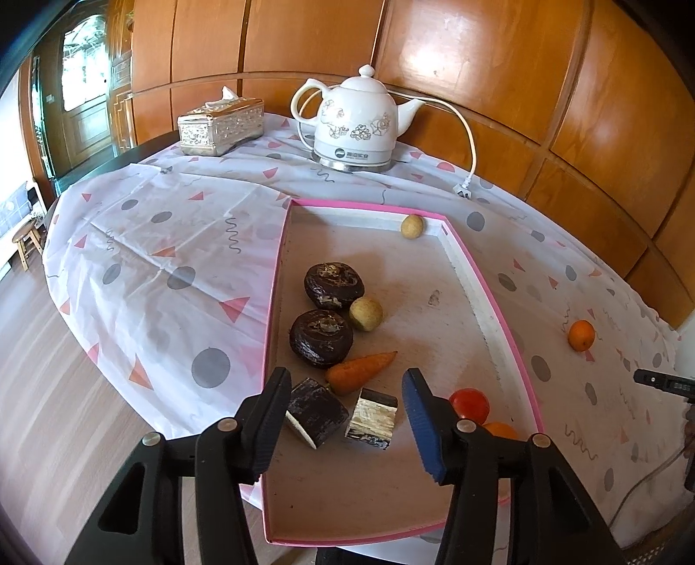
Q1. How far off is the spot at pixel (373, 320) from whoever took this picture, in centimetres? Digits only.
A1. 19.4

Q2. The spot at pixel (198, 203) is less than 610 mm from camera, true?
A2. yes

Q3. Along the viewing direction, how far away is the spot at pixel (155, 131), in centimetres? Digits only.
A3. 71.8

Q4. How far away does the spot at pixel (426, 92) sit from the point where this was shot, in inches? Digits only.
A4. 15.3

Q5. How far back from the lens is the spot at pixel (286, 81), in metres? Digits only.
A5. 0.473

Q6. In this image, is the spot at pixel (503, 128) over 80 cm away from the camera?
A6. no

